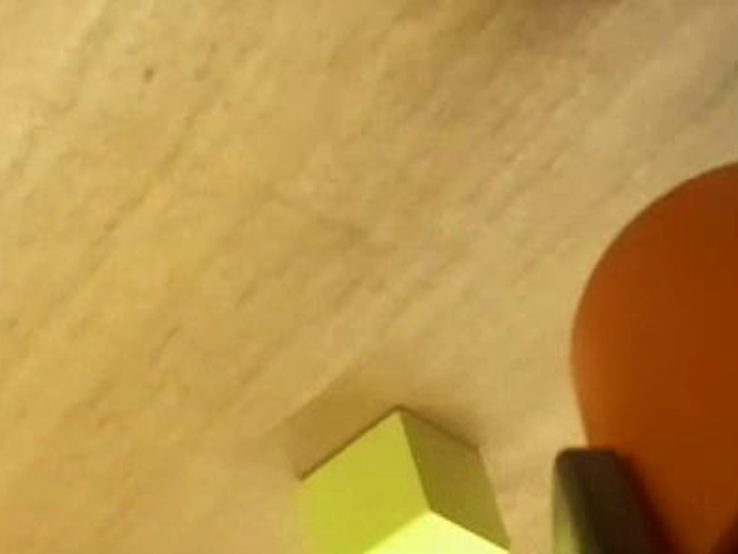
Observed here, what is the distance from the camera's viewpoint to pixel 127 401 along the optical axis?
0.974 feet

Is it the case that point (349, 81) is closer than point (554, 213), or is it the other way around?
point (349, 81)

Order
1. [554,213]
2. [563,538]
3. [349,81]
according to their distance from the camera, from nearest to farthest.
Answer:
[563,538] < [349,81] < [554,213]

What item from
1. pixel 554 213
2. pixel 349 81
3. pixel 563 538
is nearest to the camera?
pixel 563 538

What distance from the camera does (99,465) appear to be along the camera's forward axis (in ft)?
1.021

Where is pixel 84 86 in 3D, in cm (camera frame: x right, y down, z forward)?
(-4.9, -3.2, 23.9)

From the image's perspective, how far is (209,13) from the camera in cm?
23.1

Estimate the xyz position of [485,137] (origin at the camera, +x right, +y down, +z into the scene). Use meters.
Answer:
(0.022, -0.026, 0.257)

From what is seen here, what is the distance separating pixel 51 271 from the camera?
0.268 metres

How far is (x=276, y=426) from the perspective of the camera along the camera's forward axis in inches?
12.16

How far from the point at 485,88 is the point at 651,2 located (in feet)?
0.105

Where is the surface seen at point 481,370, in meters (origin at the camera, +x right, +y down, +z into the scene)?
(0.025, 0.021, 0.303)

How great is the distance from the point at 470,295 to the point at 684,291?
4.55 inches

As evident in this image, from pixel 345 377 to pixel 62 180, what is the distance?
8.0 centimetres

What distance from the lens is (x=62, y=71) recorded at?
9.28 inches

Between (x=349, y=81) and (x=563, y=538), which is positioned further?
(x=349, y=81)

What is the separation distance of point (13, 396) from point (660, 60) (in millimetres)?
150

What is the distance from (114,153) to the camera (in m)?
0.249

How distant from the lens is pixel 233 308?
0.923 ft

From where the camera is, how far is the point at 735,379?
0.150 meters

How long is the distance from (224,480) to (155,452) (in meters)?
0.020

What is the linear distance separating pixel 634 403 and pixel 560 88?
0.097 metres
